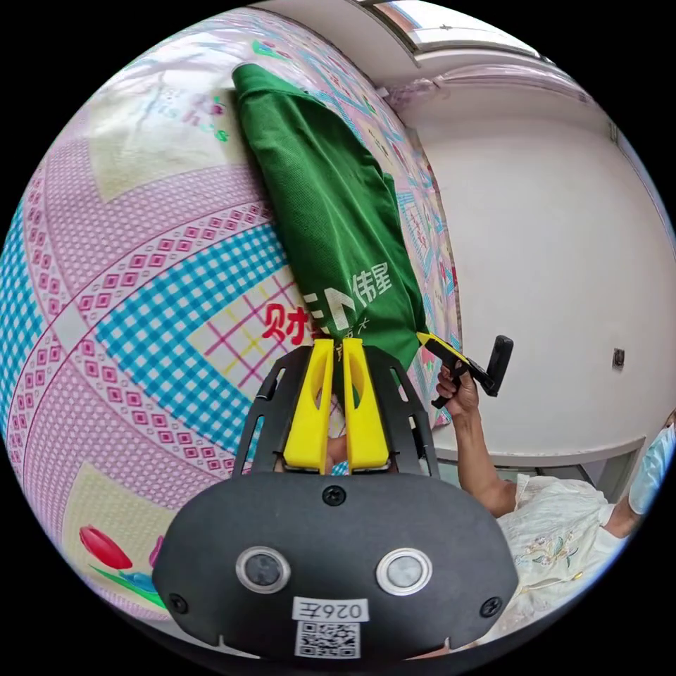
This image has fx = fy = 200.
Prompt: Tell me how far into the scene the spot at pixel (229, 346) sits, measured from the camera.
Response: 10.9 cm from the camera.

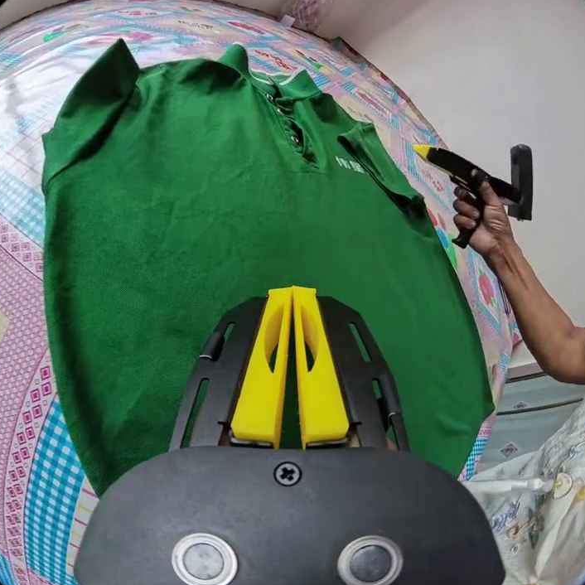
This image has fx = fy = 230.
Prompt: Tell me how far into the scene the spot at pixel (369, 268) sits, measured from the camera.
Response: 26.4 cm from the camera.

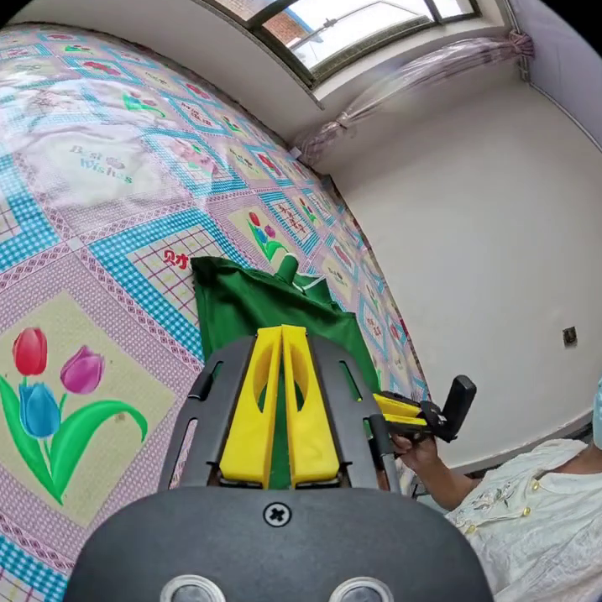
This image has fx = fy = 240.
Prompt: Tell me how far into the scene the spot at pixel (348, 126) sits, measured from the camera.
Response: 143.5 cm from the camera.

